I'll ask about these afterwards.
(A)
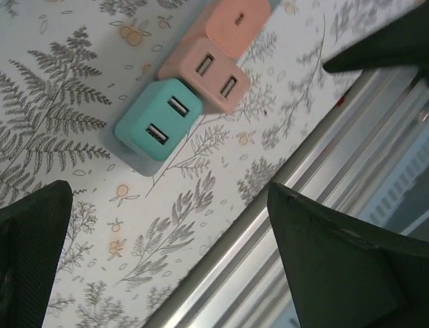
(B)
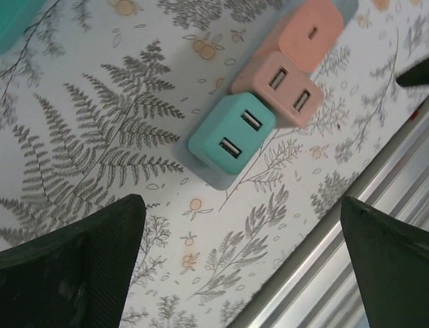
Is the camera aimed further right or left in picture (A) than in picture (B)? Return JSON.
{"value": "right"}
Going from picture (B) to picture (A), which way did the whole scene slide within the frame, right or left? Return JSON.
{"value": "left"}
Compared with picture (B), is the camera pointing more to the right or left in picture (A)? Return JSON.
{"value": "right"}
